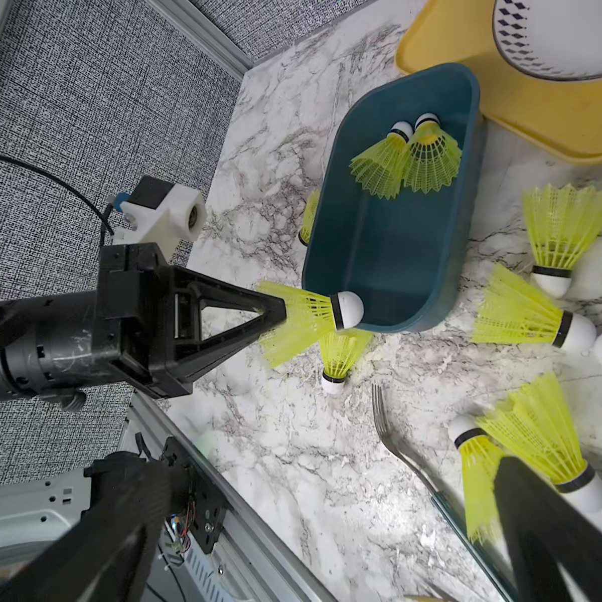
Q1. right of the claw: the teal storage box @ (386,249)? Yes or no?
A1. Yes.

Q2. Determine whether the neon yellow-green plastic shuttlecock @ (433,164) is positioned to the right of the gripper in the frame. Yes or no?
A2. Yes.

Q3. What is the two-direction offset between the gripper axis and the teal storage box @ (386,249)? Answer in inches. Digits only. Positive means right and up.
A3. (2, -2)

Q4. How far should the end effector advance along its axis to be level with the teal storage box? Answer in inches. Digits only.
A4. 12

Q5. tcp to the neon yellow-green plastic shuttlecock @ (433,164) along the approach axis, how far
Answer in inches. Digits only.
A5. 12

